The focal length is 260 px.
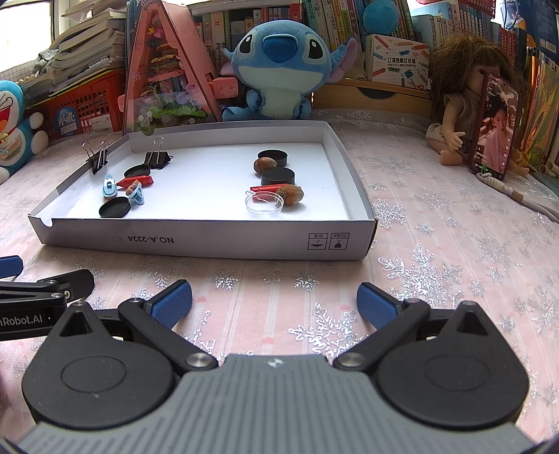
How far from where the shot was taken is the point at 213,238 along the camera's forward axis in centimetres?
16.6

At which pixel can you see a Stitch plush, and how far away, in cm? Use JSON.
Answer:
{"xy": [280, 66], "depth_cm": 31.1}

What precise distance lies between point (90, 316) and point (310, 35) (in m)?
0.40

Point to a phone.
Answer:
(494,129)

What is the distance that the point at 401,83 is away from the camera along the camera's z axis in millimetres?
404

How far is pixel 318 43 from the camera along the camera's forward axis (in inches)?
12.26

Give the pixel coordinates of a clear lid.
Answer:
(265,203)

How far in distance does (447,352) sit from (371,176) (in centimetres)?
25.2

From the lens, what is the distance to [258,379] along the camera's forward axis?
5.0cm

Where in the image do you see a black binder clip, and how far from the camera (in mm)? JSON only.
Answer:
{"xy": [158, 159], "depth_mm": 299}

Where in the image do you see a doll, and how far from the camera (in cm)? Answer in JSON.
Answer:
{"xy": [468, 115], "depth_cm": 31.6}

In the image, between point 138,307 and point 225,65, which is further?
point 225,65

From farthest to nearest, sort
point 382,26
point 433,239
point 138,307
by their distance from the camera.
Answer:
1. point 382,26
2. point 433,239
3. point 138,307

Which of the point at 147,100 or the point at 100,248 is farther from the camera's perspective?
the point at 147,100

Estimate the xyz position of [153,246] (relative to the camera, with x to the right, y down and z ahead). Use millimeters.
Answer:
(-87, 17, 171)

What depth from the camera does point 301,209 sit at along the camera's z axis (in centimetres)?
22.6

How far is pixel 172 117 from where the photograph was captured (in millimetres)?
373

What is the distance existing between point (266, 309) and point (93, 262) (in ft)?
0.47

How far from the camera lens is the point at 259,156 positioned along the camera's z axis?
296 mm

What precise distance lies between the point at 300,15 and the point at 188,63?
21.6 cm

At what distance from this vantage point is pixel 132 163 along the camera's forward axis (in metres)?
0.32

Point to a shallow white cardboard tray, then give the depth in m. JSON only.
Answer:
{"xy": [210, 241], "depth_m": 0.167}

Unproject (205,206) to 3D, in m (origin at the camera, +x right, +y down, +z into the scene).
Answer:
(-0.064, -0.014, 0.230)
